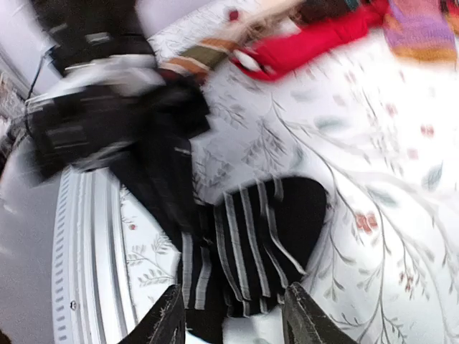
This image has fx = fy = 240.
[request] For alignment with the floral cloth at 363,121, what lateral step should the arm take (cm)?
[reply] 10.9 centimetres right
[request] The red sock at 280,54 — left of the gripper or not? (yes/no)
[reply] no
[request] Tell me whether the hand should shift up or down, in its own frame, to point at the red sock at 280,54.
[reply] up
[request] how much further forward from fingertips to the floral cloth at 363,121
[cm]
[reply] about 11.5 centimetres
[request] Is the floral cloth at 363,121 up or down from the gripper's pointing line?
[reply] up
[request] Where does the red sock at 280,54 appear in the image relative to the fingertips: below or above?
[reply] above
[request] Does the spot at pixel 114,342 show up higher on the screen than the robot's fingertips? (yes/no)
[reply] no
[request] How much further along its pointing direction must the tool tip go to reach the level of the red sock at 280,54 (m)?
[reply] about 0.208 metres
